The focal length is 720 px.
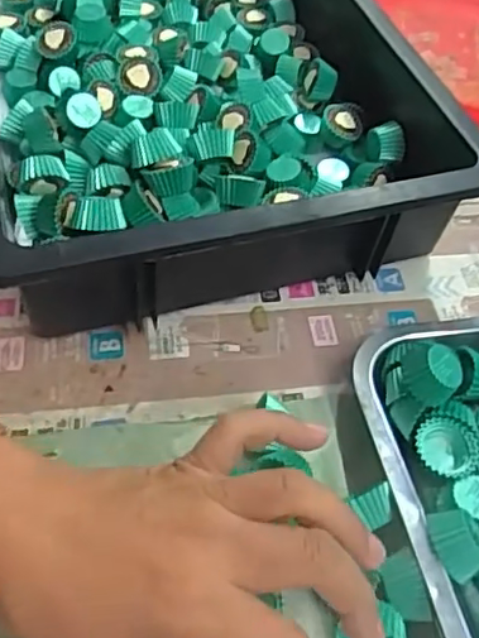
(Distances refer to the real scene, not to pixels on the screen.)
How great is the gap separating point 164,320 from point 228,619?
215 mm

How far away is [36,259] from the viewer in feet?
1.164

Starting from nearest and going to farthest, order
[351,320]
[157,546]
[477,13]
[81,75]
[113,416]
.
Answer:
[157,546] → [113,416] → [351,320] → [81,75] → [477,13]

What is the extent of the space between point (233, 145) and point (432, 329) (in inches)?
6.96

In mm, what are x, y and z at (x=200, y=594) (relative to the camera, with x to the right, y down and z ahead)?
(-14, 101, 278)

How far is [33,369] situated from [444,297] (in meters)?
0.269

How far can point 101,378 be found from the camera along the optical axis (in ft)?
1.401

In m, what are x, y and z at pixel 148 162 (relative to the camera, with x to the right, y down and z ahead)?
(-0.058, -0.100, 0.452)

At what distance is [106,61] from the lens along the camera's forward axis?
21.55 inches

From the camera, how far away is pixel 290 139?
531 millimetres

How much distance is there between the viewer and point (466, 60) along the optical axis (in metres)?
0.649

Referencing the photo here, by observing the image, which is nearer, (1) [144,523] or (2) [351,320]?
(1) [144,523]

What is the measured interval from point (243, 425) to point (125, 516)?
63mm

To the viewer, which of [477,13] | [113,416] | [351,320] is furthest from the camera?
[477,13]

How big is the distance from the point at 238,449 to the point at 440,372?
0.405 feet

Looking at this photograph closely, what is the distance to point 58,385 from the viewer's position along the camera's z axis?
1.386ft

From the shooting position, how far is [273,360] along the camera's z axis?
0.447 meters

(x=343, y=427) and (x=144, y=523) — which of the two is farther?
(x=343, y=427)

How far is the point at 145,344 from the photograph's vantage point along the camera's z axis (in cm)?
44.4

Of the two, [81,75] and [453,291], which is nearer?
[453,291]

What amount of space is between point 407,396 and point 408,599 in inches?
3.97

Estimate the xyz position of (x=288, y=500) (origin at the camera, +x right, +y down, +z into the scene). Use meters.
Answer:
(0.020, 0.072, 0.296)

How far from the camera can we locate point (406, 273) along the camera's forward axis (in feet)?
1.639
